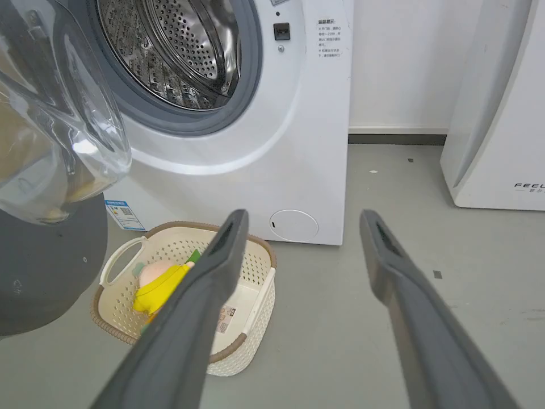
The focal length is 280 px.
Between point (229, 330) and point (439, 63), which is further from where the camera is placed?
point (439, 63)

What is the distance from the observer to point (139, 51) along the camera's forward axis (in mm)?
644

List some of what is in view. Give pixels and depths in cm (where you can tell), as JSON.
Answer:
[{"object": "basket", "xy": [243, 352], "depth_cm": 43.5}, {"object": "door", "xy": [9, 272]}, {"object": "yellow toy", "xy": [160, 284], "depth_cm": 55.2}]

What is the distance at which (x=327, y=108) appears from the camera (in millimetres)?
427

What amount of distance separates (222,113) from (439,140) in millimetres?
795

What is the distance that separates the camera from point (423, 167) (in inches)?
34.13

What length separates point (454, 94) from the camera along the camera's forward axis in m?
0.811

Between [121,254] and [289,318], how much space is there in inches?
14.29

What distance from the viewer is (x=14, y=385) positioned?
0.562 metres

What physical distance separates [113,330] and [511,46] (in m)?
0.837

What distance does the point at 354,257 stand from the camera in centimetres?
66.1

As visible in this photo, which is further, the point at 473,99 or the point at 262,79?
the point at 473,99

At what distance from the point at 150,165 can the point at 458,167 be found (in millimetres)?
736

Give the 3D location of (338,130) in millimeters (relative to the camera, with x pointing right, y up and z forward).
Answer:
(107, 122, 450)

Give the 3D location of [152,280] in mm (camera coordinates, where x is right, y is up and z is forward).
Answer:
(-230, -145, 558)

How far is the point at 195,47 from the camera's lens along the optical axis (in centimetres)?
78.6

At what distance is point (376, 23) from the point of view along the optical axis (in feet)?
2.450

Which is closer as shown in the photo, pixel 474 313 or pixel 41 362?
pixel 474 313
